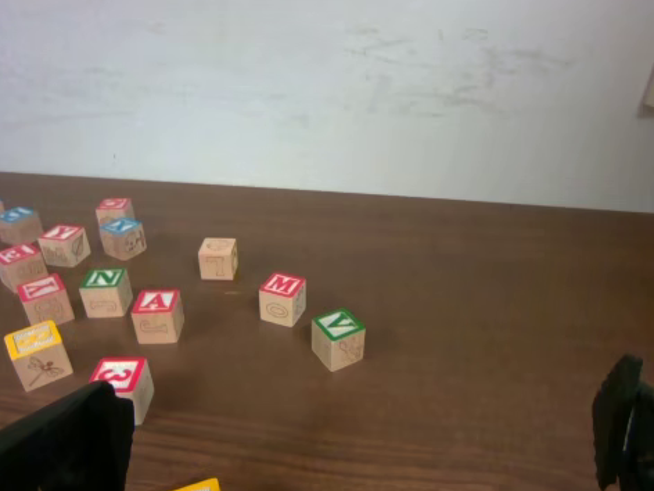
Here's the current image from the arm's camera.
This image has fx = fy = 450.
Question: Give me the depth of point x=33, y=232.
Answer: 48.6 cm

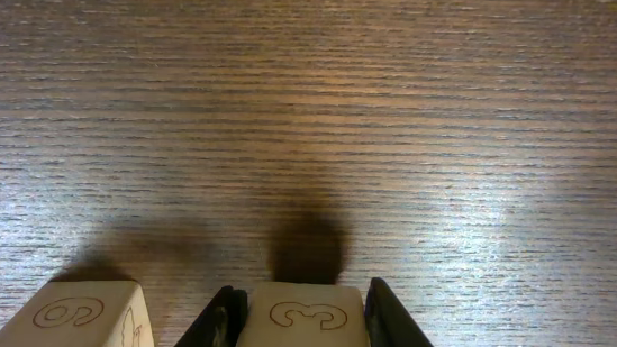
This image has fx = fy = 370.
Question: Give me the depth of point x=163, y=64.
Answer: 8.5 cm

